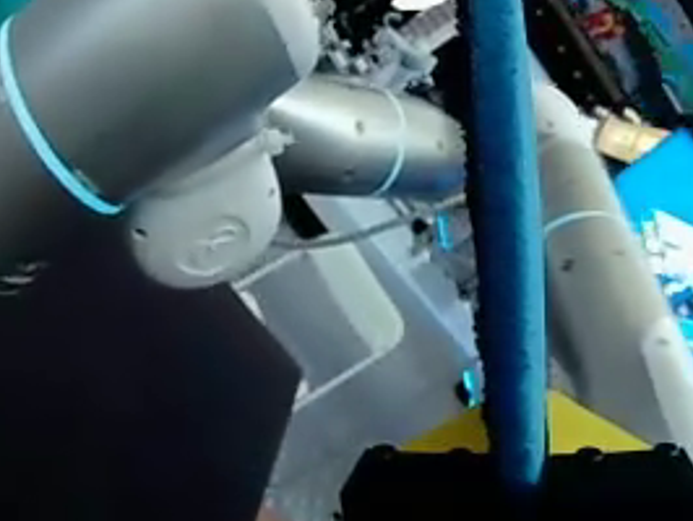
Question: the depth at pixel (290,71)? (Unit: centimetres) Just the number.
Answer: 20.3

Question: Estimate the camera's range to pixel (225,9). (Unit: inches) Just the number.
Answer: 6.9

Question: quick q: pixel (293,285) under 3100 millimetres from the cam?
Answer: Yep

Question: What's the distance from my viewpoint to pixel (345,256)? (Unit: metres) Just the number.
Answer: 1.792

